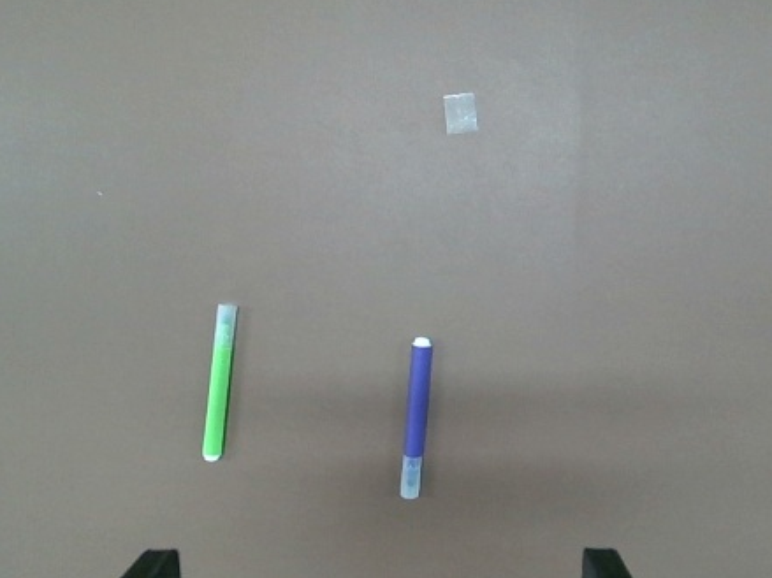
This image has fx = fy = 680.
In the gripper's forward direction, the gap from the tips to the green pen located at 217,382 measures 392 millimeters.
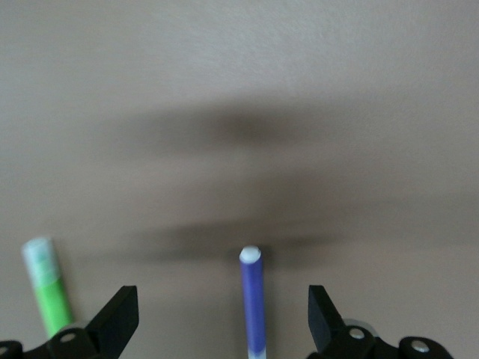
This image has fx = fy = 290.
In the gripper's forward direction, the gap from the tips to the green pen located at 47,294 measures 58 millimeters.
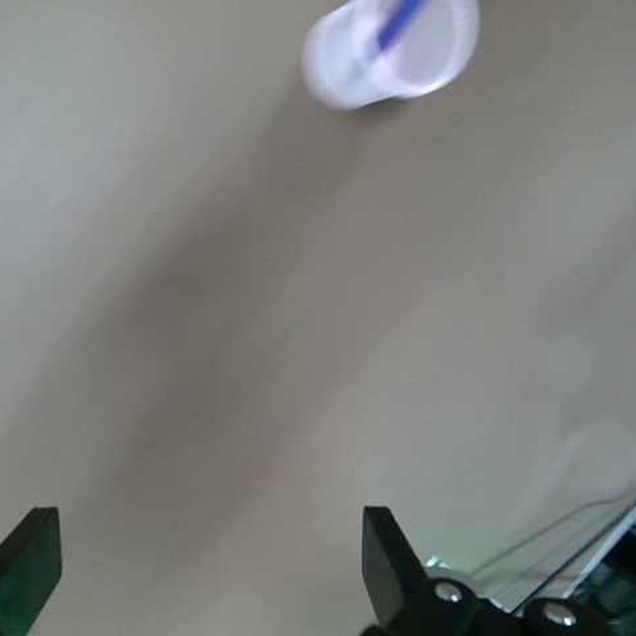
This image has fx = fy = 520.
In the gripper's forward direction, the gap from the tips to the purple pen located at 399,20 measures 229 millimeters.
